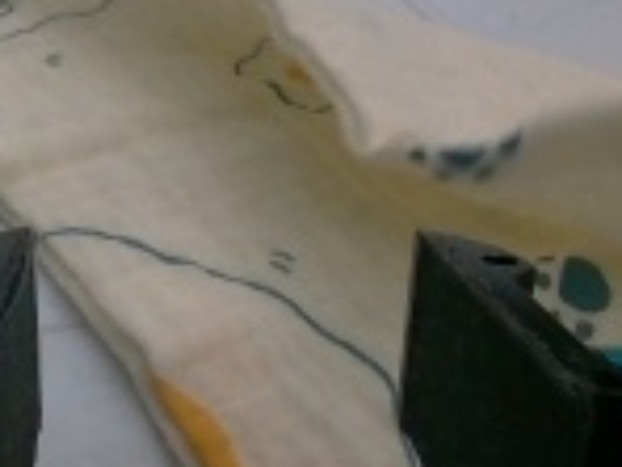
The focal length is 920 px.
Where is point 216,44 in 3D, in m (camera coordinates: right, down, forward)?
(-0.021, -0.041, 0.201)

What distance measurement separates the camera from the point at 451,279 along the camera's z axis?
9.8 centimetres

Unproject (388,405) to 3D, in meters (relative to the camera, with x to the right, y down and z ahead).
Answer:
(0.012, 0.029, 0.159)

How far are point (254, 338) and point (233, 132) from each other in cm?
5.3

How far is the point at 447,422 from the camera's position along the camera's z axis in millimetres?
98

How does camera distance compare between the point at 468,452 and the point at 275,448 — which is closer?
the point at 468,452

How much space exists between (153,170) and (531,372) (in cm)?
11.4

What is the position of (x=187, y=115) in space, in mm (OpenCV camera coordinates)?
(-27, -25, 194)

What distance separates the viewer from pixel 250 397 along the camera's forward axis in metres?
0.152

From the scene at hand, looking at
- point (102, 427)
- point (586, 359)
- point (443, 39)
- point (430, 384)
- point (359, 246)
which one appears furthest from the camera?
point (443, 39)

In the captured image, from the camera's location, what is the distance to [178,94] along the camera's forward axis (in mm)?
197

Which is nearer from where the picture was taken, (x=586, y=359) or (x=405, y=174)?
(x=586, y=359)

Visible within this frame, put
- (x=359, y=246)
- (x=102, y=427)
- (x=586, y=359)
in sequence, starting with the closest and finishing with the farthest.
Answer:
(x=586, y=359), (x=102, y=427), (x=359, y=246)

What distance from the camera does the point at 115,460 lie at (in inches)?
5.41

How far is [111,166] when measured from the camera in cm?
17.8

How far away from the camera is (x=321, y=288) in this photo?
0.172 metres

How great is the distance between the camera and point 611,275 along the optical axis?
0.177m

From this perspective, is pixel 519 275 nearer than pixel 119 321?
Yes

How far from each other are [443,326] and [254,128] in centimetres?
10.6

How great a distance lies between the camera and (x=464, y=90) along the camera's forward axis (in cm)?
21.0

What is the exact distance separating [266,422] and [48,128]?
7.6 centimetres

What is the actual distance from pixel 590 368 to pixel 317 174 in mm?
118

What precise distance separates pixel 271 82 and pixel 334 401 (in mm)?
77
